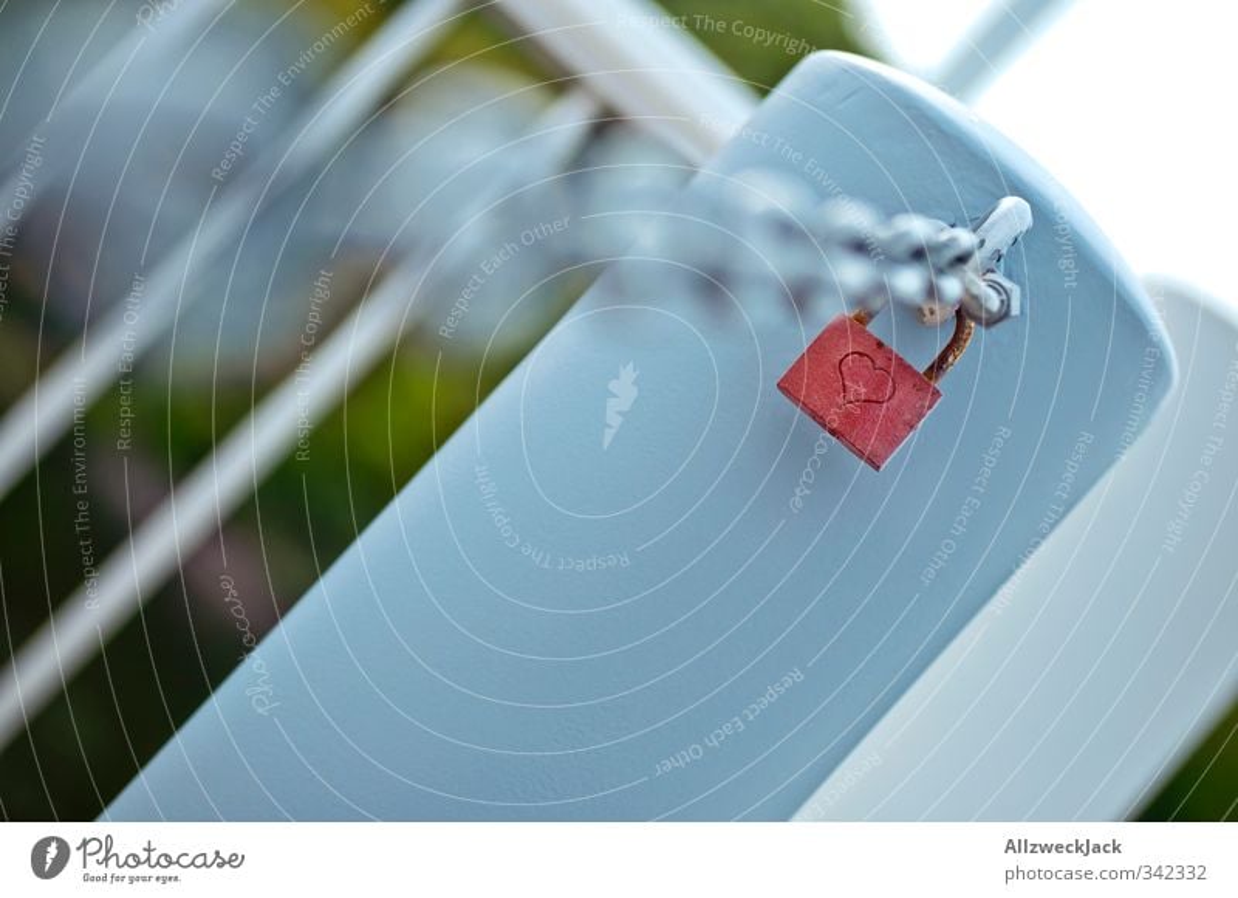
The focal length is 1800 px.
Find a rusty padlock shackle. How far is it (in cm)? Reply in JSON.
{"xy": [946, 350], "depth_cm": 56.0}
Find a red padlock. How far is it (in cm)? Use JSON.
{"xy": [867, 386], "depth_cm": 55.9}
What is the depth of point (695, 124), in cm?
74.4
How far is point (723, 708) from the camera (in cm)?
58.5
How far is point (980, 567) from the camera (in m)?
0.57
